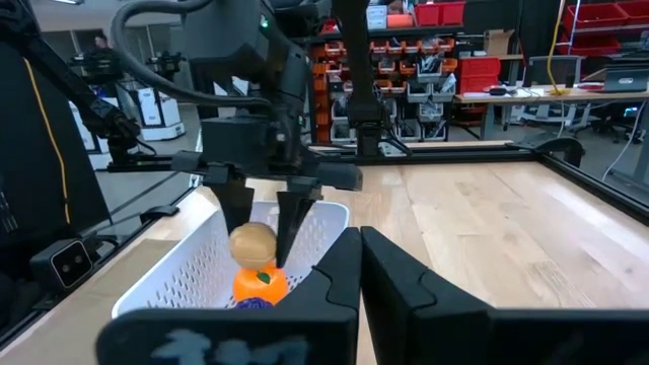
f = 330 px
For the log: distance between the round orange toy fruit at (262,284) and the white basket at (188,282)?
Roughly 6.9 centimeters in a straight line.
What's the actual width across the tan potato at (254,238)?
Roughly 4.0 centimeters.
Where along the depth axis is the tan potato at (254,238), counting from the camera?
I'd estimate 28.8 centimeters.
